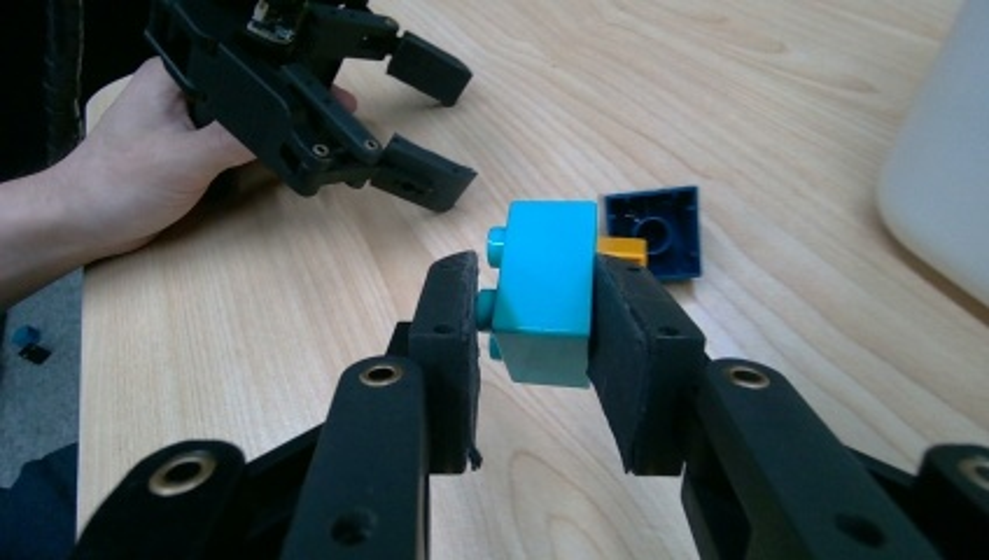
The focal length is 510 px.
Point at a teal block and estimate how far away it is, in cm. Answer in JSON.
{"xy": [532, 313], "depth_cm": 10.1}
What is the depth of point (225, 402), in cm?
18.8
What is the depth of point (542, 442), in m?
0.159
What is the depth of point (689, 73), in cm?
26.0
